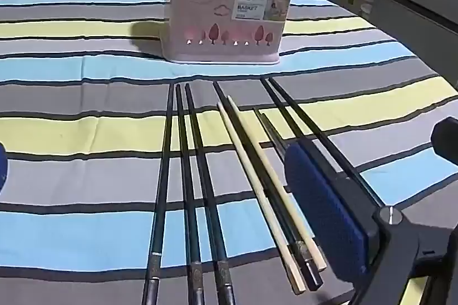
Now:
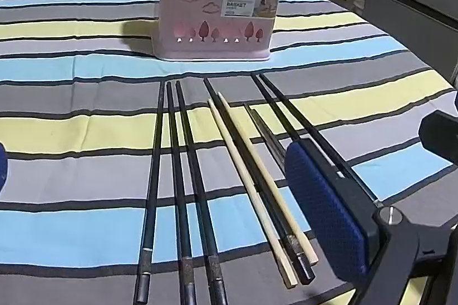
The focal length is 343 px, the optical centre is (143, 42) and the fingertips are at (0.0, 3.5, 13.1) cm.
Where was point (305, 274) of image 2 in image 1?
[313, 280]
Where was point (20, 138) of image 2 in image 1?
[28, 138]
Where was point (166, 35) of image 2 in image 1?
[176, 36]
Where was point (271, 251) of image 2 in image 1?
[279, 257]
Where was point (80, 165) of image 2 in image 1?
[89, 167]
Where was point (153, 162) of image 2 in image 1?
[162, 166]
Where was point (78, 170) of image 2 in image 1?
[86, 172]
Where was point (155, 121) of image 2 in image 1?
[165, 124]
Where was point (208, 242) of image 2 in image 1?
[218, 247]
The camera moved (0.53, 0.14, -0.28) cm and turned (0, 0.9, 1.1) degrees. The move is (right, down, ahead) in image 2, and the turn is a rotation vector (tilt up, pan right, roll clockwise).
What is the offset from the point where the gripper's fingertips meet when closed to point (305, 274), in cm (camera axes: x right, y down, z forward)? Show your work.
Same point in image 1: (313, 280)
Lens distortion: too large to triangulate
Depth ≈ 16.2 cm
Right of the camera ≈ 10.2 cm
Down from the camera ≈ 14.7 cm
Offset = (right, down, depth) - fingertips = (10.2, 14.7, 16.2) - (0.0, 3.5, 13.1) = (10.2, 11.2, 3.1) cm
Would closing now pinch that exact spot? no
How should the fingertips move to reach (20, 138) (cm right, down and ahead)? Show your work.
Same point in image 1: (28, 138)
Lens distortion: too large to triangulate
Depth ≈ 27.1 cm
Right of the camera ≈ -10.5 cm
Down from the camera ≈ 8.1 cm
Offset = (right, down, depth) - fingertips = (-10.5, 8.1, 27.1) - (0.0, 3.5, 13.1) = (-10.5, 4.6, 14.0) cm
Would closing now pinch that exact spot? no
